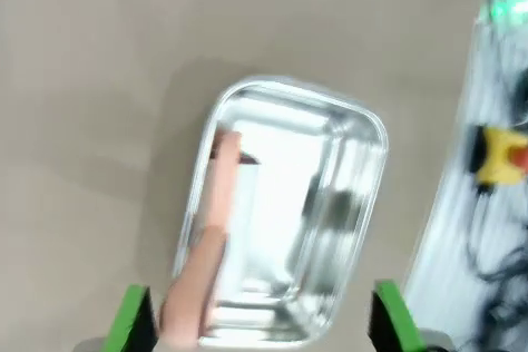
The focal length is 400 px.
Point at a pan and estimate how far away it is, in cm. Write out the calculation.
Position in the image: (342, 231)
Opposite edges: (186, 196), (362, 243)
Apparent size = √((362 - 186)² + (243 - 196)²) = 182 px
Actual size ≈ 12.9 cm
Depth = focal length · actual size / apparent size = 400 · 12.9 / 182 = 28.4 cm
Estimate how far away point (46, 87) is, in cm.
25.6
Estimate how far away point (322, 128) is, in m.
0.32
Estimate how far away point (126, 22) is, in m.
0.26
